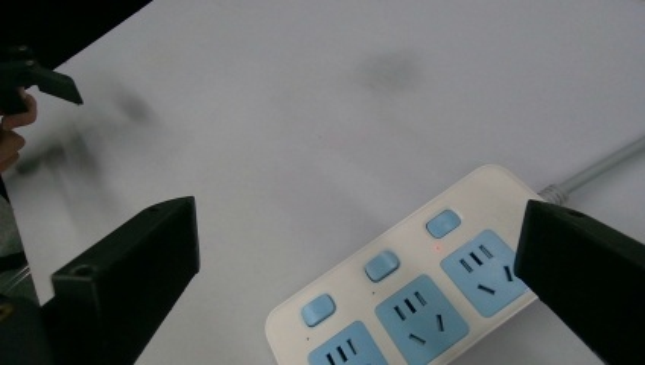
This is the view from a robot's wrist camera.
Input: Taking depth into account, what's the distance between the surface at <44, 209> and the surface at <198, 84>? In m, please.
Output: 0.200 m.
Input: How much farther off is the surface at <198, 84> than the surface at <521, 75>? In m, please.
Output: 0.110 m.
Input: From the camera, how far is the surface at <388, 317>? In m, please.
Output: 0.168 m.
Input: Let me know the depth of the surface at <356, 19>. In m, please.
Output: 0.340 m.
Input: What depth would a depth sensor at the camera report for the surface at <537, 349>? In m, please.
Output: 0.169 m.
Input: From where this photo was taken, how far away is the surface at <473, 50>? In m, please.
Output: 0.277 m.
